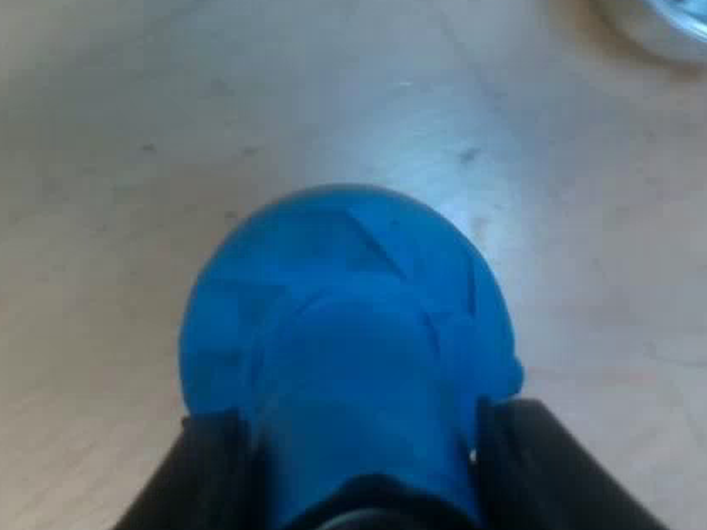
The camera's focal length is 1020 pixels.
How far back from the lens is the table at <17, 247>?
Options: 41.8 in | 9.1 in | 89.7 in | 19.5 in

9.1 in

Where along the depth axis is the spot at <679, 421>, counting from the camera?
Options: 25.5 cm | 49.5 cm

25.5 cm

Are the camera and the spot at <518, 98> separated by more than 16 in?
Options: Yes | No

No

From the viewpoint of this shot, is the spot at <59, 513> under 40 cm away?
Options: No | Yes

Yes

